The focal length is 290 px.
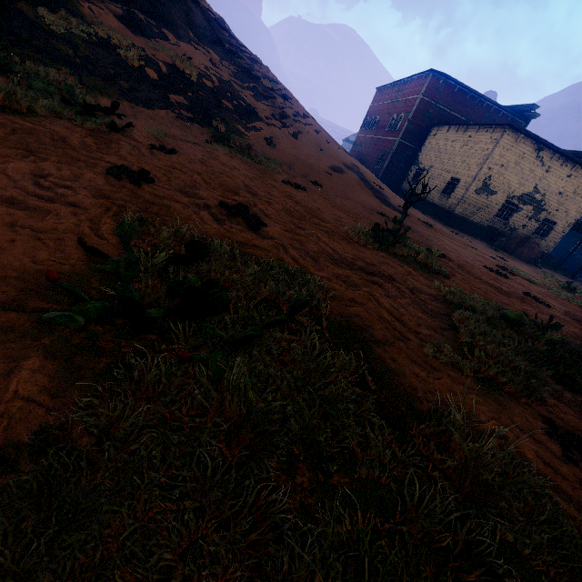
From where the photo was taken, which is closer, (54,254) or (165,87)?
(54,254)

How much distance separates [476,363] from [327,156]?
52.8ft

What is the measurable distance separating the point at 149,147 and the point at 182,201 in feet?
10.8

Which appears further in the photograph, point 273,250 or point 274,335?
point 273,250

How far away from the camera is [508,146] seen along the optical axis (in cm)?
2008

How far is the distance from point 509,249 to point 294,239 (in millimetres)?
23027

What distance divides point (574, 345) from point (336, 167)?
1369cm

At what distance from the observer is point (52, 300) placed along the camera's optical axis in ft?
5.82

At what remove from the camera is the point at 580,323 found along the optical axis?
785 cm

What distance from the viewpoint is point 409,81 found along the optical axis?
31.1 meters

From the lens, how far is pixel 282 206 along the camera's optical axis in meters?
6.31

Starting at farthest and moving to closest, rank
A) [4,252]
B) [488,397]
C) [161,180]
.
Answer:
[161,180]
[488,397]
[4,252]

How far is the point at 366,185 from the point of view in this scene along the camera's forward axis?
1606 cm

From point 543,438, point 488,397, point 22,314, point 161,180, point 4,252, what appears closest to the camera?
point 22,314

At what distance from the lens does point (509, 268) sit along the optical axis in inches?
481

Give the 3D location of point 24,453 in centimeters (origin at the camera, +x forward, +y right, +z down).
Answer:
(109, -100, 61)

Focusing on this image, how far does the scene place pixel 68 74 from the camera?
25.9ft

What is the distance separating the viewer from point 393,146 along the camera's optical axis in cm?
3041

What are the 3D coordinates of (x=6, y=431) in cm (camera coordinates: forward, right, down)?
(113, -110, 54)

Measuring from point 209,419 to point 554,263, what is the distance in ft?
108

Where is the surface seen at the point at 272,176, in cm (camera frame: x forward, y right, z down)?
(940, -60, -369)

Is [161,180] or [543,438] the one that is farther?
[161,180]

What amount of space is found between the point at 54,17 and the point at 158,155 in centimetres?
727
